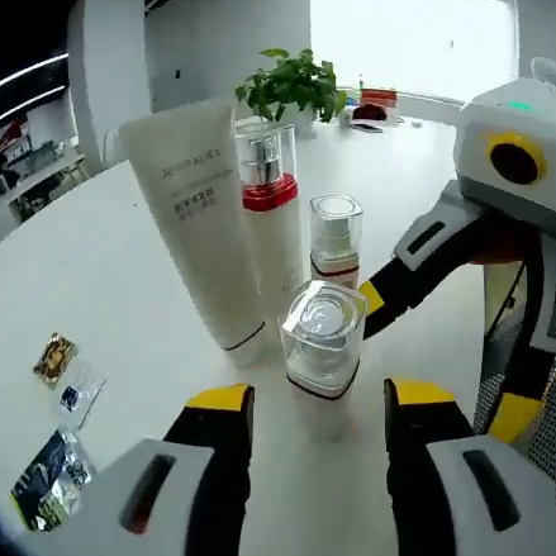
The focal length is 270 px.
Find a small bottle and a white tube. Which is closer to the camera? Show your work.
Small bottle: pixel (334, 213), depth ≈ 15.1 cm
White tube: pixel (180, 150), depth ≈ 10.3 cm
Depths: 10.3 < 15.1
Answer: white tube
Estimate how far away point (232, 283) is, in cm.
15.5
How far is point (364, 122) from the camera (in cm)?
115.6
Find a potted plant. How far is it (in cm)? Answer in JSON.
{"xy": [304, 84], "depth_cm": 73.6}
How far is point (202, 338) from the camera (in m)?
0.221
